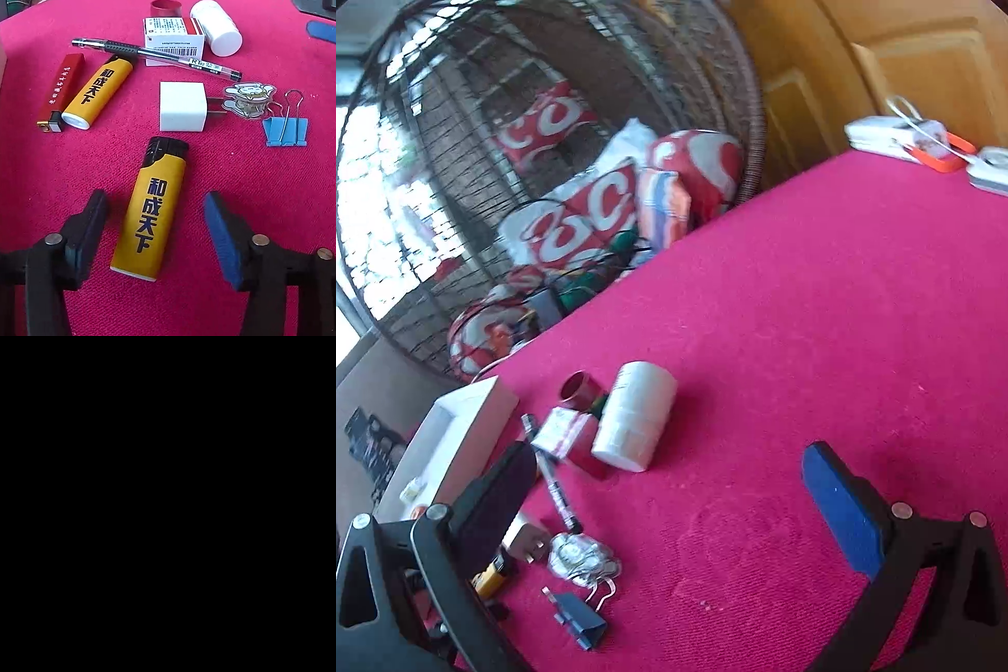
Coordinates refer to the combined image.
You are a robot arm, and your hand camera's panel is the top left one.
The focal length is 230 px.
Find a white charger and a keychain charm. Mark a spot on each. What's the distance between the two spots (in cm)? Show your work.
White charger: at (182, 112), depth ≈ 13.3 cm
Keychain charm: at (250, 95), depth ≈ 15.0 cm
Difference across the image ≈ 5.3 cm
Depth difference = 15.0 - 13.3 = 1.7 cm
Total distance = √(difference across the image² + depth difference²) = √(5.3² + 1.7²) = 5.6 cm
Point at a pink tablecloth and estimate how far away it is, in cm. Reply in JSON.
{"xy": [288, 215], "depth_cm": 11.7}
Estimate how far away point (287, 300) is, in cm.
8.8
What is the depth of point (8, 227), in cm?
11.1
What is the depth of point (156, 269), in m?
0.10
